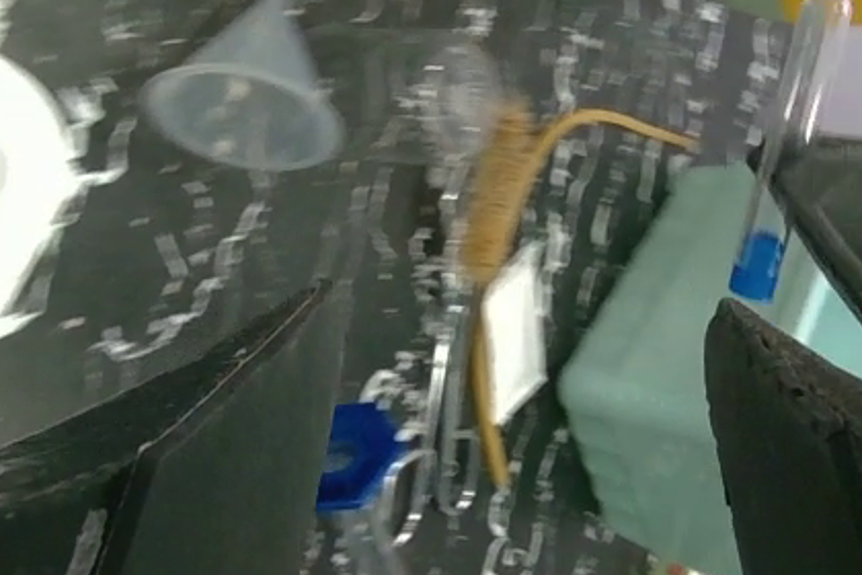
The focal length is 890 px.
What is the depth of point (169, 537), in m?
0.08
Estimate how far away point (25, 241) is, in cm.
26.2
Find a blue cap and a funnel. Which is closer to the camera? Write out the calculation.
Blue cap: pixel (362, 432), depth ≈ 37.0 cm
Funnel: pixel (234, 103), depth ≈ 29.6 cm
Compare the depths: 29.6 < 37.0
Closer: funnel
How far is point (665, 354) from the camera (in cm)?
53.9
